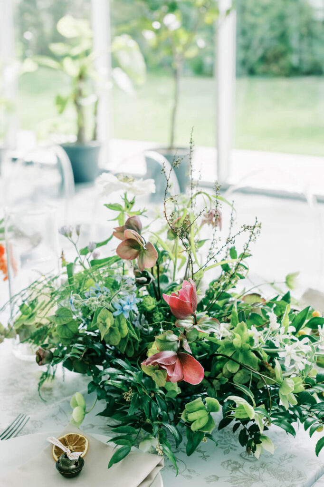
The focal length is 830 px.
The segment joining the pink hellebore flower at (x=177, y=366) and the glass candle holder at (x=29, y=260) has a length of 0.39 metres.
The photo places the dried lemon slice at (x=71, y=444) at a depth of 1.12 metres.
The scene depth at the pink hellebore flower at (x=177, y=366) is 1.07 metres.
